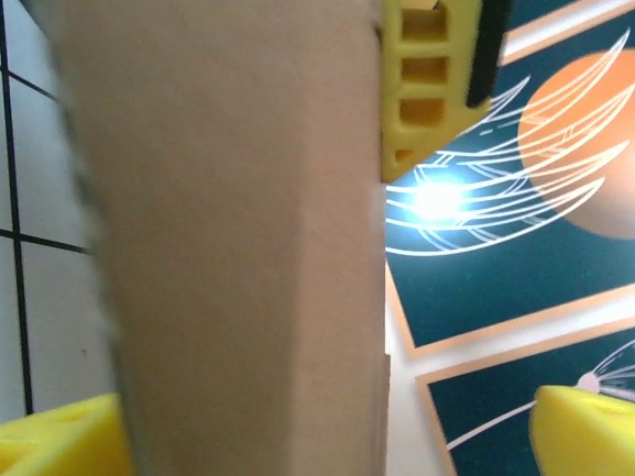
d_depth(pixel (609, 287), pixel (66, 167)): 205 millimeters
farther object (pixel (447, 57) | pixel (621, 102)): pixel (621, 102)
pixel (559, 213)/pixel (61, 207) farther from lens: pixel (559, 213)
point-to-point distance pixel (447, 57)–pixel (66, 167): 243 millimeters
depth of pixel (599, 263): 472 millimeters
